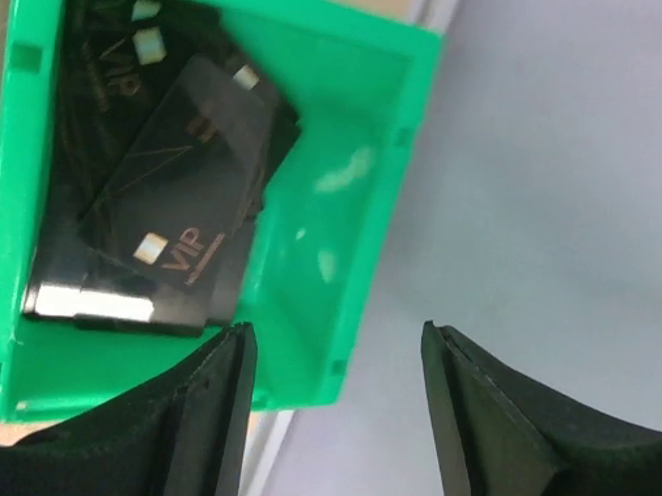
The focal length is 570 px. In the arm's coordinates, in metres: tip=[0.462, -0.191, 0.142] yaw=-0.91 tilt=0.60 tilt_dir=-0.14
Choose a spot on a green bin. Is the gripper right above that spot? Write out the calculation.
Green bin: pixel (351, 62)
Where the gripper would land: (227, 175)
Error right in the image ≈ 0.036 m
Error up in the image ≈ 0.050 m
Image right, in the arm's axes = (cos(yaw), sin(yaw)) = (cos(-0.91), sin(-0.91)) = (0.614, -0.790)
Image up, in the arm's axes = (-sin(yaw), cos(yaw)) = (0.790, 0.614)
Move = error right × image right + error up × image up = 0.036 × (0.614, -0.790) + 0.050 × (0.790, 0.614) = (0.062, 0.002) m
Target = tip + move = (0.462, -0.191) + (0.062, 0.002) = (0.524, -0.189) m
Length of the move = √(0.062² + 0.002²) = 0.062 m
Lined up (within 0.02 m)? 0.062 ≥ 0.02, so no
